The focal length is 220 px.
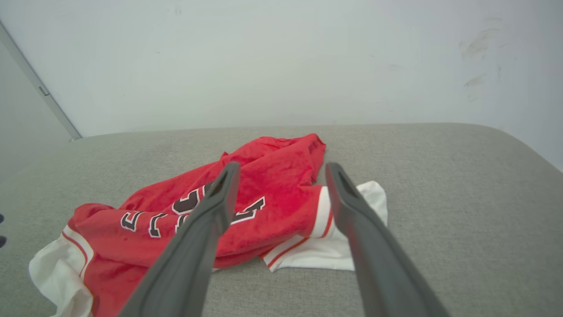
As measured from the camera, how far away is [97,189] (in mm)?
364

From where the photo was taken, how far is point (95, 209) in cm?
26.1

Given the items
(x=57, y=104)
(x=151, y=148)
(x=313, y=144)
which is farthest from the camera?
(x=57, y=104)

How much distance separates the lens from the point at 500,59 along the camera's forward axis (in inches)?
19.49

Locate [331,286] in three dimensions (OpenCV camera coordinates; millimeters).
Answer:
(49, 124, 209)

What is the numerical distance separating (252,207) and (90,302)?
18.8 cm

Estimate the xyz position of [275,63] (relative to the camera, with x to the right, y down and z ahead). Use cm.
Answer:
(-1.7, -26.1, 59.0)

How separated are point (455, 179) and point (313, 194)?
23.0 cm

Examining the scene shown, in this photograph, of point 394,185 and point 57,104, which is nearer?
point 394,185

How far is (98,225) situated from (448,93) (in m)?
0.770

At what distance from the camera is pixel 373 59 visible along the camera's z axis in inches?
21.56

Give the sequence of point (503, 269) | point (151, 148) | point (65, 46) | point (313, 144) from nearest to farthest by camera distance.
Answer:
1. point (503, 269)
2. point (313, 144)
3. point (151, 148)
4. point (65, 46)

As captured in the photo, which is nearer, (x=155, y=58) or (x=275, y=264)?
(x=275, y=264)

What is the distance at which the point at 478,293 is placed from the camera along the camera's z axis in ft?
0.618

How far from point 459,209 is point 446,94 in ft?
1.462

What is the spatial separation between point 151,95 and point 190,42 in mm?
248

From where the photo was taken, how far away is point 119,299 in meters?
0.205

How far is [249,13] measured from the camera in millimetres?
530

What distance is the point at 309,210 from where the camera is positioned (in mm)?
195

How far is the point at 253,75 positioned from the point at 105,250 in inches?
20.75

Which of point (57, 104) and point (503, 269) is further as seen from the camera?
point (57, 104)

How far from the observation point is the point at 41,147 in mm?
758

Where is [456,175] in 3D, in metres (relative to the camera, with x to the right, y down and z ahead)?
(0.248, 0.024, 0.303)
